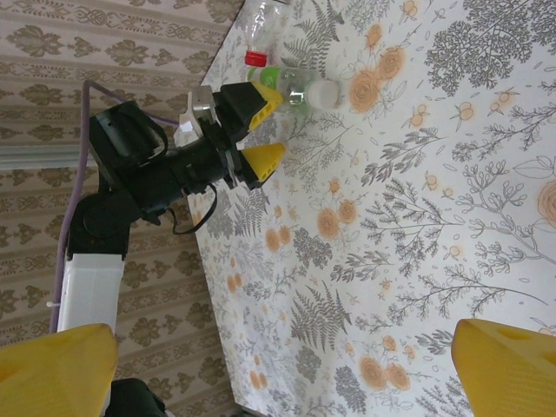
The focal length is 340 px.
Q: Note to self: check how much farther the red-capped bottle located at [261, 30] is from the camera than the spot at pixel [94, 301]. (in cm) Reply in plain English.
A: Along the viewing axis, the red-capped bottle located at [261, 30] lies beyond the spot at pixel [94, 301] by 16.4 centimeters.
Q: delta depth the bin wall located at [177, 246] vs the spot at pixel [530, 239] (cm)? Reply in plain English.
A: I can't find the bin wall in this picture.
